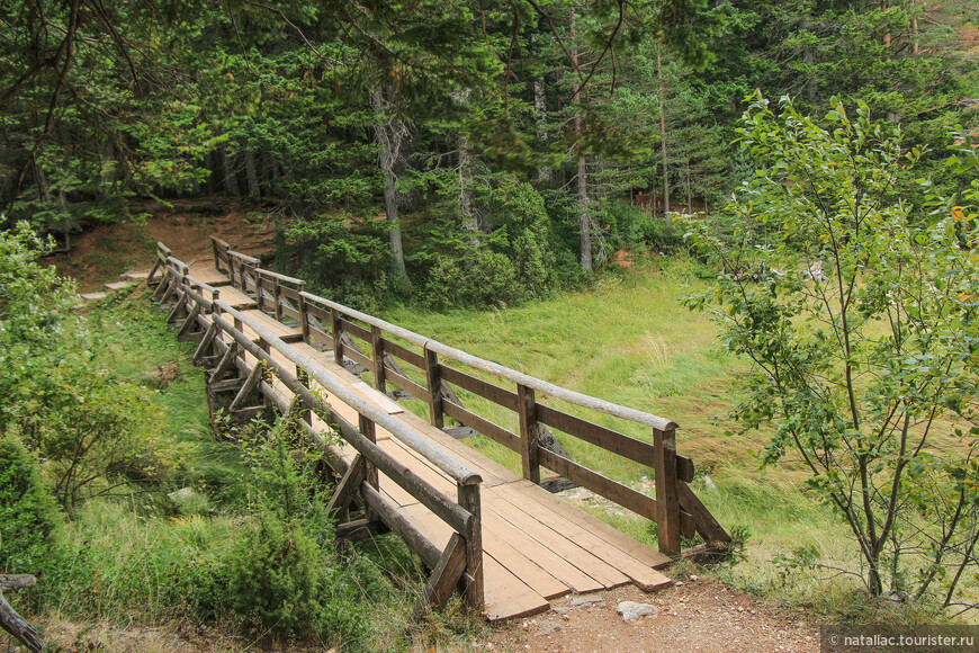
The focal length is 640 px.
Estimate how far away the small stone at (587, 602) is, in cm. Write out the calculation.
Endpoints: (569, 603), (605, 602)
Actual size: about 22.3 cm
Size in pixels = sqrt((605 - 569)^2 + (603 - 602)^2) = 36 px
Depth = focal length * actual size / size in pixels = 640 * 22.3 / 36 = 396.4 cm
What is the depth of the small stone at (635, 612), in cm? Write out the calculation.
Endpoints: (616, 610), (659, 610)
Actual size: about 25.7 cm
Size in pixels = 659 - 616 = 43 px
Depth = focal length * actual size / size in pixels = 640 * 25.7 / 43 = 382.5 cm
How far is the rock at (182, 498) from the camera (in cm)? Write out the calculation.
Endpoints: (173, 506), (198, 493)
Actual size: about 31.8 cm
Size in pixels = sqrt((198 - 173)^2 + (506 - 493)^2) = 28 px
Depth = focal length * actual size / size in pixels = 640 * 31.8 / 28 = 726.9 cm
